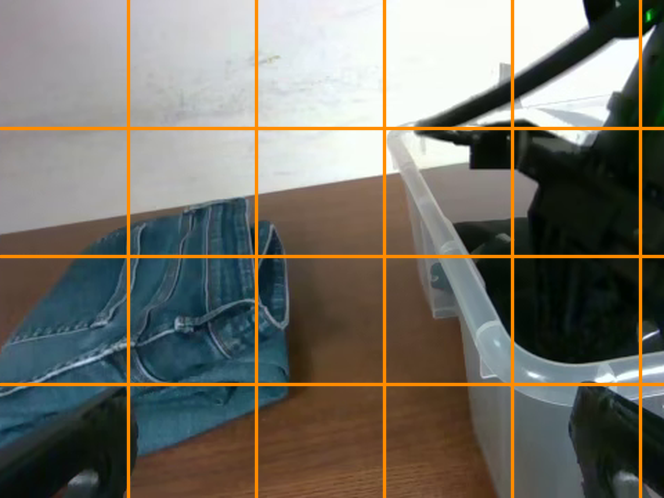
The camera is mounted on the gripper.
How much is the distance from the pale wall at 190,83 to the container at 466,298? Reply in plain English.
About 49.8 centimeters apart.
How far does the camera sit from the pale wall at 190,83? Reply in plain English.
Approximately 55.9 centimeters.
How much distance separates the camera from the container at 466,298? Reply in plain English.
That's 17.6 centimeters.
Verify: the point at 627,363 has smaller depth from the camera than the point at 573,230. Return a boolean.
true
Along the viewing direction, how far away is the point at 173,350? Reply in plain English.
The depth is 29.3 centimeters.
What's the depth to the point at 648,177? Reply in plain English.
Estimated at 14.9 centimeters.
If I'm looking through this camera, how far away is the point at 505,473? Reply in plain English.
It's 22.0 centimeters away.
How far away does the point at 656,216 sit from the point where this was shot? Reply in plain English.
Somewhere near 13.9 centimeters.
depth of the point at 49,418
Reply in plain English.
29.2 centimeters.
